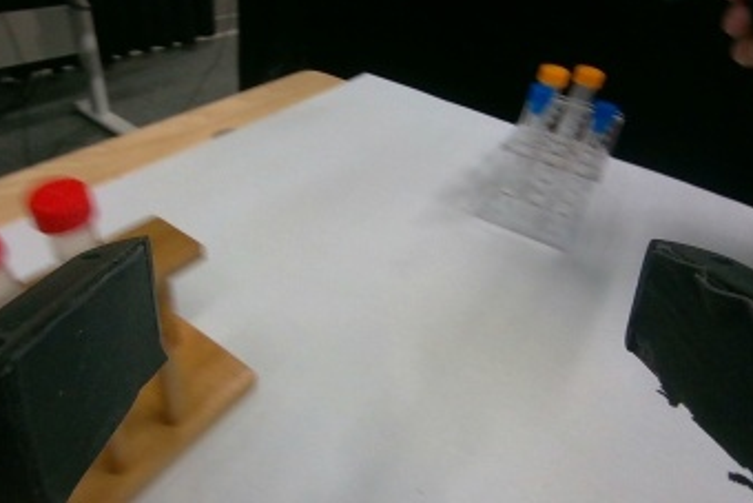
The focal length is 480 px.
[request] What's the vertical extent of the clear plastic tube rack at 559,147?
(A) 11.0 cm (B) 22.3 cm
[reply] A
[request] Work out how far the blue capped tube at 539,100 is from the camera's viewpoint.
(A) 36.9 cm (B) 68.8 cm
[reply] A
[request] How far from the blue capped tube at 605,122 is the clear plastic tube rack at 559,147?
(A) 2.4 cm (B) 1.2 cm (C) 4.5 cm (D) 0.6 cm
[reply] C
